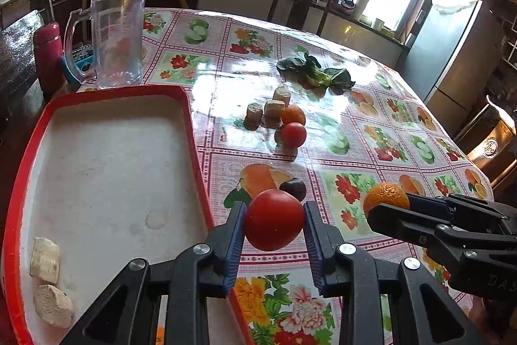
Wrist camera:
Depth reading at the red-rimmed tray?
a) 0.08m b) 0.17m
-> b) 0.17m
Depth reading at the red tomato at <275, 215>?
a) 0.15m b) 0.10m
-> b) 0.10m
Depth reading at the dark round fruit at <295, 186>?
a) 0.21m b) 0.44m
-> a) 0.21m
